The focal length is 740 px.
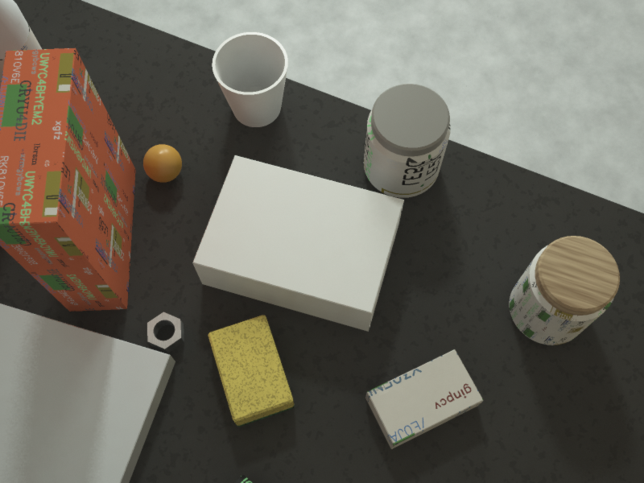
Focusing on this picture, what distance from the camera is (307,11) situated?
1.729 metres

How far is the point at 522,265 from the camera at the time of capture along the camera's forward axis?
2.482ft

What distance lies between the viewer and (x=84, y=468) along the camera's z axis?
0.655 metres

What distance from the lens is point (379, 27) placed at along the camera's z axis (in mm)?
1710

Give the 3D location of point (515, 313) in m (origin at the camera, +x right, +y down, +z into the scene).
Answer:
(0.186, 0.069, 0.715)

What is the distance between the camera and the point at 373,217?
0.712 m

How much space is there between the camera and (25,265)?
62.2 cm

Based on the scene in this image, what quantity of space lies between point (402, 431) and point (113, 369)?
0.271 m

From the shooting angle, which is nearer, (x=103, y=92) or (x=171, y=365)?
(x=171, y=365)

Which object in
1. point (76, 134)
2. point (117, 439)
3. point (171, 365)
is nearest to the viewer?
point (76, 134)

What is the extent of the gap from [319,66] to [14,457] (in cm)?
119.7

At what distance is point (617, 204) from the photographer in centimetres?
78.2

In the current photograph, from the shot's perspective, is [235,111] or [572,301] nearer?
[572,301]

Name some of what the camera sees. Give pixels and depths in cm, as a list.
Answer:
- jar [406,140]: 69.8 cm
- nut [158,325]: 72.4 cm

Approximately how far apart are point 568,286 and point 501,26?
1.215 metres

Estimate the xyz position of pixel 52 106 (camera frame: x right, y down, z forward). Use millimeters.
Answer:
(-212, -106, 586)

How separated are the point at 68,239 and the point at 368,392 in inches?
11.61

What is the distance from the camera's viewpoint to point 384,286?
749 mm
